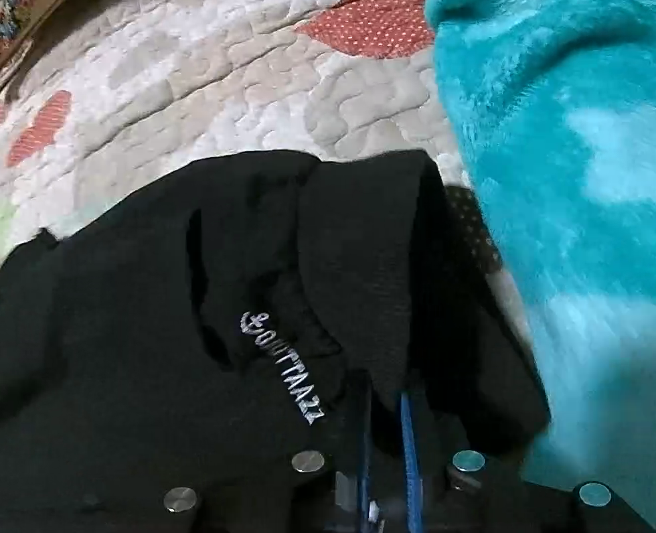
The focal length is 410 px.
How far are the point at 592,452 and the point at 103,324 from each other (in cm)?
20.4

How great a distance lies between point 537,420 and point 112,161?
29.6 centimetres

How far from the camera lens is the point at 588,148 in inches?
4.39

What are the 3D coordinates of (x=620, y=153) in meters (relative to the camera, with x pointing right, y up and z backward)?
(0.093, 0.038, -0.105)

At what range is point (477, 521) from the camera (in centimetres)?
6.1

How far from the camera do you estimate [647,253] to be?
3.63 inches

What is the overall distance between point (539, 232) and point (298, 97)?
0.16m

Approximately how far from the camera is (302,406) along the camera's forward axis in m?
0.14

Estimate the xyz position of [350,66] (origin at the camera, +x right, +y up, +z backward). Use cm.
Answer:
(1.1, 11.8, -22.3)

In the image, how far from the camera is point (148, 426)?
0.16m

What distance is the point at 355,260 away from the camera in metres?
0.14

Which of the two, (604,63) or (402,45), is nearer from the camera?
(604,63)

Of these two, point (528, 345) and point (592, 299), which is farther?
point (528, 345)

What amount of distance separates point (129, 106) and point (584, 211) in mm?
301

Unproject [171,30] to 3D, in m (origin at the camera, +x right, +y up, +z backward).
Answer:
(-0.139, 0.198, -0.291)

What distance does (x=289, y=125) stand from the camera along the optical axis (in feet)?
0.73

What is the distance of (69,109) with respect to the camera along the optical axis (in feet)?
0.98

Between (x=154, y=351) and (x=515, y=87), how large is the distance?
0.19 m

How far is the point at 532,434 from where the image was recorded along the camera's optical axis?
0.398ft

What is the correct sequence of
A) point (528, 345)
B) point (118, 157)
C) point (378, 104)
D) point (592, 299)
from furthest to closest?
point (118, 157)
point (378, 104)
point (528, 345)
point (592, 299)

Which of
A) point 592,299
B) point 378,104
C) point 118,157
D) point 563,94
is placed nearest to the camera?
point 592,299

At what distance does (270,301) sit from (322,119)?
4.49 inches

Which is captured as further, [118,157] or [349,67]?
[118,157]
